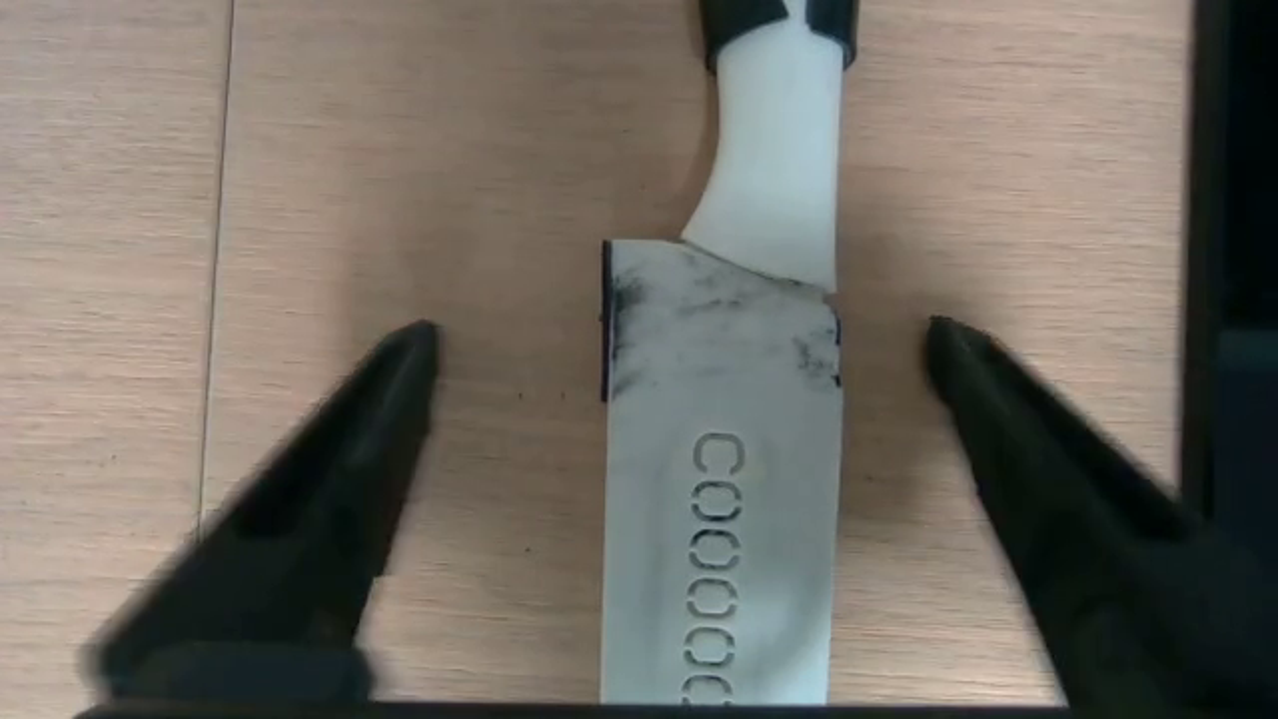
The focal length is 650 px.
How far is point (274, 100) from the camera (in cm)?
14.2
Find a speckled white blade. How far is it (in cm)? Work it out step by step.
Location: (725, 396)
Edges: (608, 471), (837, 474)
Size in the image = √((837 − 608)² + (474 − 471)²) = 229 px
Actual size ≈ 4.2 cm
Distance from the camera = focal length × actual size / size in the image = 650 × 4.2 / 229 = 11.9 cm
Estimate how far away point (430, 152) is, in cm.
14.1
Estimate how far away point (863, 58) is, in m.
0.141
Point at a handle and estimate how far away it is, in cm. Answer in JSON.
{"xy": [779, 40], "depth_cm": 12.2}
